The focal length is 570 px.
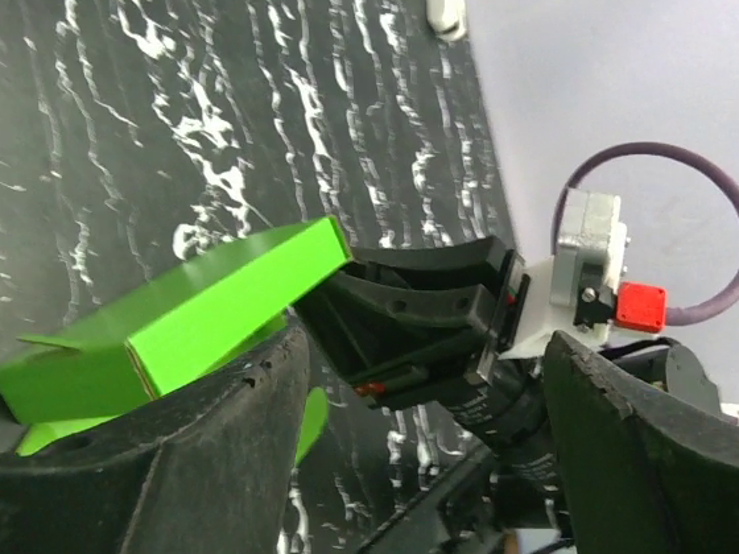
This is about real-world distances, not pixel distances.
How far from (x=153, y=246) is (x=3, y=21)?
0.111 meters

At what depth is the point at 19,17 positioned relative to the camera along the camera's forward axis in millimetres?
262

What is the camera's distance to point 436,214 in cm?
56.5

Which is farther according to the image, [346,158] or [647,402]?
[346,158]

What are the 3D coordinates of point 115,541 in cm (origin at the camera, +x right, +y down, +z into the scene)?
(-2.7, 2.8, 6.4)

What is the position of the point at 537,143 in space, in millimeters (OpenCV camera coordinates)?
(230, -182, 755)

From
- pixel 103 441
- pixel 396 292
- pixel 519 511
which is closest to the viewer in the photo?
pixel 103 441

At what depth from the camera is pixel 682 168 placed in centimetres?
65.9

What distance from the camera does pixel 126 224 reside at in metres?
0.283

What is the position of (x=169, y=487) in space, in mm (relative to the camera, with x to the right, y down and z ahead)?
(-25, 27, 76)

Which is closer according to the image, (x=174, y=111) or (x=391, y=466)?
(x=174, y=111)

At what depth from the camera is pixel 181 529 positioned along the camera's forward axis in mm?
79

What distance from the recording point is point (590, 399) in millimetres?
103

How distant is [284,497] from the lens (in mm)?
131

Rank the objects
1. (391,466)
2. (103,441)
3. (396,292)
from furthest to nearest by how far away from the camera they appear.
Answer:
(391,466) > (396,292) > (103,441)

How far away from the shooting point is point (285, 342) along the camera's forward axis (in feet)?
0.444

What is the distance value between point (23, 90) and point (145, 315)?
0.411 feet

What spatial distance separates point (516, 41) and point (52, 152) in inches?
26.00

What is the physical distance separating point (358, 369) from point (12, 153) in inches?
7.08

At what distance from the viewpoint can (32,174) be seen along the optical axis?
0.829 ft

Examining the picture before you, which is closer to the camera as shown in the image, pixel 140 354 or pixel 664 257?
pixel 140 354

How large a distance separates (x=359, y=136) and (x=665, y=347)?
302 mm

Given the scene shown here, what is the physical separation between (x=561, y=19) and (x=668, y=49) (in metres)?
0.145
